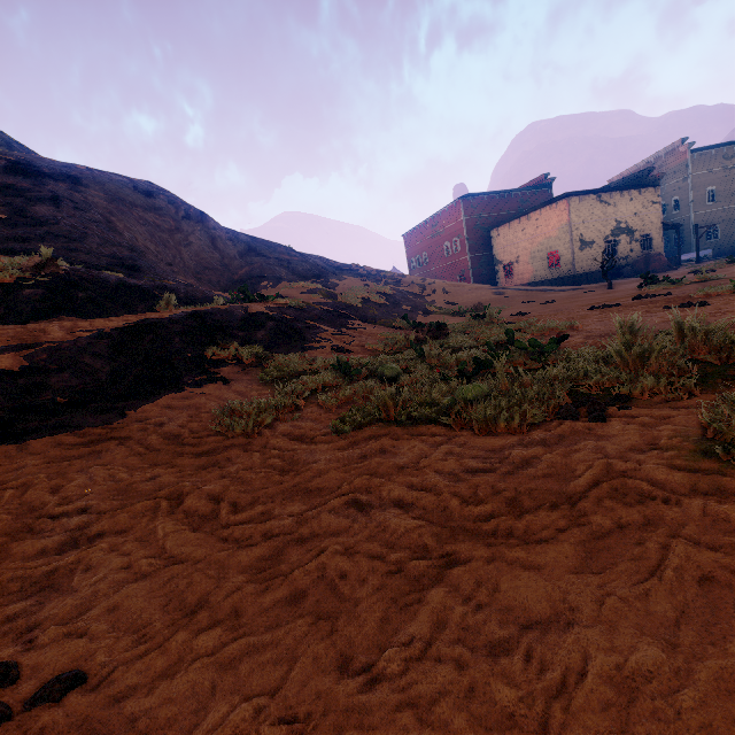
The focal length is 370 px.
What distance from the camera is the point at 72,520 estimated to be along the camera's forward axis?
2344 mm

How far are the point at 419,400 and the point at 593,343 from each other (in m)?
3.35

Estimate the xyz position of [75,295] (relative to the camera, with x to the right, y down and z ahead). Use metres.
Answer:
(-6.01, -1.48, 7.56)

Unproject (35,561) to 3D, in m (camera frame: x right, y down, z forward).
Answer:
(-1.85, 1.07, 2.04)

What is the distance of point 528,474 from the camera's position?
212 centimetres

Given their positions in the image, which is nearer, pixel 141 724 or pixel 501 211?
pixel 141 724

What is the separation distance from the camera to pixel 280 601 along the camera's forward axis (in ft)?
4.91

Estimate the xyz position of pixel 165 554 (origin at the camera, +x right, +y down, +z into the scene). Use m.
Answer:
(-1.07, 0.99, 1.95)

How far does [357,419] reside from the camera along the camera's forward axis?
3418 millimetres

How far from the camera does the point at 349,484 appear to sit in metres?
2.38

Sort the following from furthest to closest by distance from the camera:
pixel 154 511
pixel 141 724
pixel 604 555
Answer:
1. pixel 154 511
2. pixel 604 555
3. pixel 141 724

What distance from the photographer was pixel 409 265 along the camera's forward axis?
5447 centimetres

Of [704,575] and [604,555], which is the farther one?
[604,555]

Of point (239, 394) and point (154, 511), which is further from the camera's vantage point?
point (239, 394)

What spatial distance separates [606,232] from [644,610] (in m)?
37.1

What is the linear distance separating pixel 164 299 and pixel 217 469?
717cm

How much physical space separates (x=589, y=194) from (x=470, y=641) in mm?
36779

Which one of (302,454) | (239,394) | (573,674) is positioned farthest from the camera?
(239,394)

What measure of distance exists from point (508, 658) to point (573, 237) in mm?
34860

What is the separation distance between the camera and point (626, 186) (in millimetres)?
32094

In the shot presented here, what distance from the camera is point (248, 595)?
1.53 meters

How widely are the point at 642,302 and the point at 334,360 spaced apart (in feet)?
27.0

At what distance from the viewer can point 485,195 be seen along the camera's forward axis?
1561 inches
